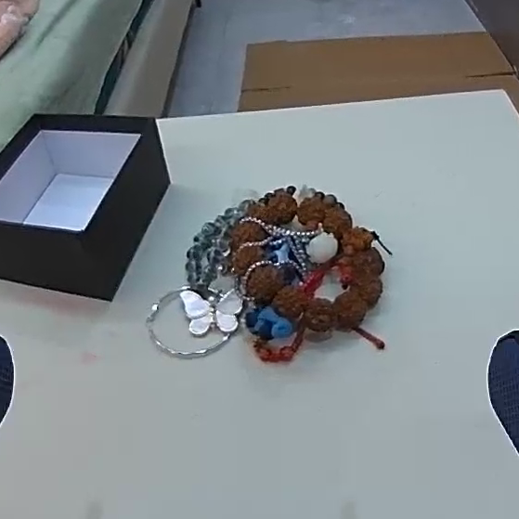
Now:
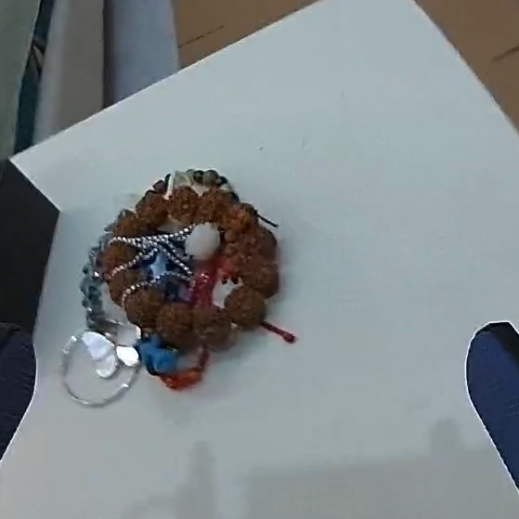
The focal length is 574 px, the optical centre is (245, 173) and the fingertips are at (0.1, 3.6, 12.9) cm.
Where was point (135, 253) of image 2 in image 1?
[265, 236]
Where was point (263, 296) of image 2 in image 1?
[367, 306]
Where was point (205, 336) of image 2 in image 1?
[314, 321]
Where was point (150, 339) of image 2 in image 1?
[263, 310]
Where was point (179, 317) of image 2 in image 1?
[298, 298]
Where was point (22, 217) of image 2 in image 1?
[147, 175]
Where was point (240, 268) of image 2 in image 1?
[353, 278]
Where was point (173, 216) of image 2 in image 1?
[299, 219]
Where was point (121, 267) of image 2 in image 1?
[251, 243]
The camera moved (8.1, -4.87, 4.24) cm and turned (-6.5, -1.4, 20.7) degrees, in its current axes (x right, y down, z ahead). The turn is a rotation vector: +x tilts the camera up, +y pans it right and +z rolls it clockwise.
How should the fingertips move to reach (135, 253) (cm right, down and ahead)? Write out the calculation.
In image 1: (265, 236)
Lens distortion: small
Without the rotation = (265, 236) rotated by (6.5, 1.4, -20.7) degrees = (288, 158)
Disparity in x = 288 - 135 = 153 px
Pixels from centre = 288 - 245 = 43 px
Depth = (focal length * move right - pixels from centre * move ahead) / disparity = (574 * 8.1 - 43 * 4.24) / 153 = (4649.4 - 182.32) / 153 = 4467.08 / 153 = 29.2 cm
Right of the camera = (x - centre x) * depth / focal length = (135 - 245) * 29.2 / 574 = -5.6 cm
Down from the camera = (y - centre y) * depth / focal length = (253 - 173) * 29.2 / 574 = 4.1 cm
From the fingertips = (right, down, depth) - fingertips = (-5.6, 4.1, 29.2) - (0.1, 3.6, 12.9) = (-5.7, 0.5, 16.3) cm
Would closing now pinch that exact spot? no
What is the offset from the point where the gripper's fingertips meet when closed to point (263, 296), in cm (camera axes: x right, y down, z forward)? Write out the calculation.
In image 1: (367, 306)
Lens distortion: small
Without the rotation = (367, 306) rotated by (6.5, 1.4, -20.7) degrees = (407, 188)
Disparity in x = 407 - 263 = 144 px
Pixels from centre = 407 - 245 = 162 px
Depth = (focal length * move right - pixels from centre * move ahead) / disparity = (574 * 8.1 - 162 * 4.24) / 144 = (4649.4 - 686.88) / 144 = 3962.52 / 144 = 27.5 cm
Right of the camera = (x - centre x) * depth / focal length = (263 - 245) * 27.5 / 574 = 0.9 cm
Down from the camera = (y - centre y) * depth / focal length = (296 - 173) * 27.5 / 574 = 5.9 cm
From the fingertips = (right, down, depth) - fingertips = (0.9, 5.9, 27.5) - (0.1, 3.6, 12.9) = (0.8, 2.3, 14.6) cm
Would closing now pinch that exact spot? no
